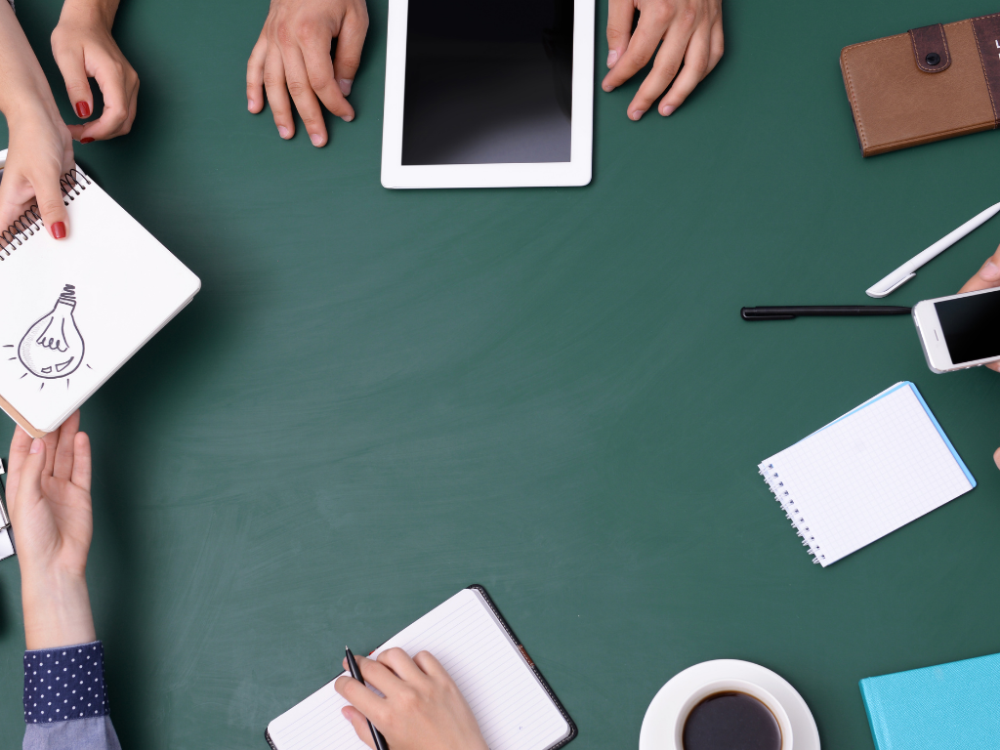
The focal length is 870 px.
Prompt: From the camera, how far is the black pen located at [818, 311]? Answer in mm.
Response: 730 mm

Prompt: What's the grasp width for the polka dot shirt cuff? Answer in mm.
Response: 71 mm

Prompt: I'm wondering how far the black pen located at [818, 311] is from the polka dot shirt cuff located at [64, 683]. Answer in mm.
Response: 684 mm

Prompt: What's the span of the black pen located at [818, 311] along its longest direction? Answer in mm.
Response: 143 mm

